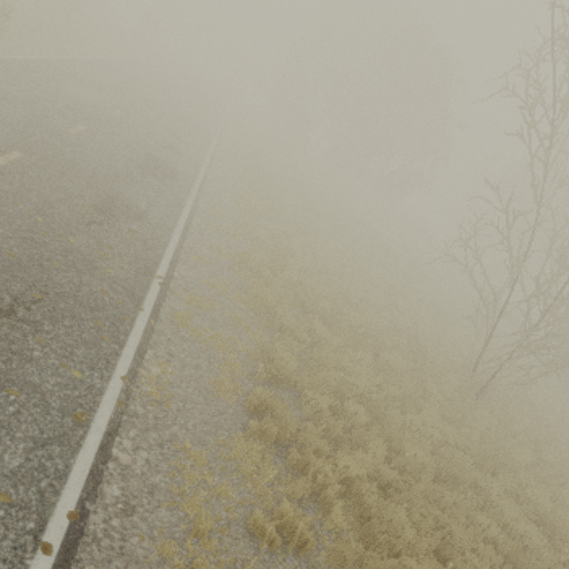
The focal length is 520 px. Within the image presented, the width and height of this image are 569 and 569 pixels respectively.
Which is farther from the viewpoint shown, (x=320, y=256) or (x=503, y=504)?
(x=320, y=256)

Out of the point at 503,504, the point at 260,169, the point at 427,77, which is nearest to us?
the point at 503,504

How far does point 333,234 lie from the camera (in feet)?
79.6

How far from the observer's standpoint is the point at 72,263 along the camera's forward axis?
921 centimetres

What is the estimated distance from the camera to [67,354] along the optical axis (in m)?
7.10

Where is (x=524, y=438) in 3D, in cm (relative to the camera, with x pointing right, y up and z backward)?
(708, -455, -1431)

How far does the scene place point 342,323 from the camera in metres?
14.5

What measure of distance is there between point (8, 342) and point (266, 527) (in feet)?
12.8

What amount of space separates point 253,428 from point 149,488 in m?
2.14

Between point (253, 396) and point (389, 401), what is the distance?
441cm

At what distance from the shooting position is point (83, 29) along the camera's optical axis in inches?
1349

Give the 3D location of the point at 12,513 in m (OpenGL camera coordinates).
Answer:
(-2.44, -2.09, -4.77)

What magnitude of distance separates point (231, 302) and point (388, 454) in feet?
16.1

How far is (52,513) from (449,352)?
15457 millimetres

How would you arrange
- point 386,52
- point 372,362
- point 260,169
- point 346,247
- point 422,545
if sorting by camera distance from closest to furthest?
point 422,545 → point 372,362 → point 346,247 → point 260,169 → point 386,52

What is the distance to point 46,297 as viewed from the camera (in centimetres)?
793

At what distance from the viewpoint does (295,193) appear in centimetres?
2813

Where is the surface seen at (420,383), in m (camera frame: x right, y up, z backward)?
(3.73, -2.71, -13.59)

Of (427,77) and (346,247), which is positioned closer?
(346,247)

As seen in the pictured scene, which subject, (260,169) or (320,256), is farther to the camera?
(260,169)

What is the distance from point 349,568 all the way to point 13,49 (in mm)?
22494

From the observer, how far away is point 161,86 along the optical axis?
3414cm

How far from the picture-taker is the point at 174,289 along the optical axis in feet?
35.8
